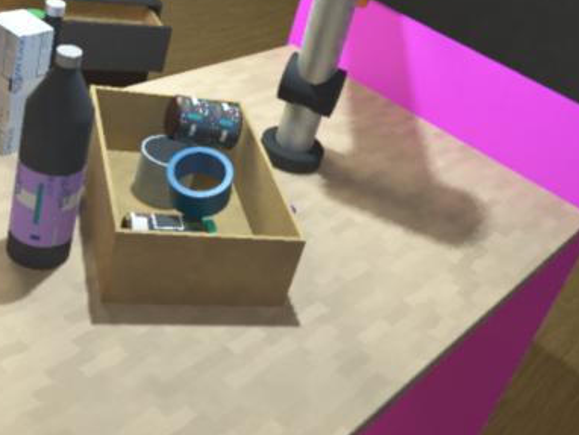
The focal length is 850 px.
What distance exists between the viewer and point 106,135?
1404 millimetres

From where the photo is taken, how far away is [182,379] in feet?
3.482

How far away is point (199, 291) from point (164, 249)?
0.311 feet

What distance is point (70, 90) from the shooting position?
3.328 feet

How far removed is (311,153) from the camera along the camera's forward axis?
1.537 m

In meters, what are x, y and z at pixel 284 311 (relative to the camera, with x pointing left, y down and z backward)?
(0.008, 0.132, -1.219)

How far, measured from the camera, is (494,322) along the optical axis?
6.317ft

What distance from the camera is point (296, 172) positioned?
1526 millimetres

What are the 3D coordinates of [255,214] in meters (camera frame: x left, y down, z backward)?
(0.054, -0.006, -1.334)

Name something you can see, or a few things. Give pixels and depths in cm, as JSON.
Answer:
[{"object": "can", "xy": [202, 122], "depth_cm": 131.9}, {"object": "mug", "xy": [155, 173], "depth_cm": 130.0}]

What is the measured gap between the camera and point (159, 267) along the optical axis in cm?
111.8

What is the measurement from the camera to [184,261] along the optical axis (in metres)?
1.123
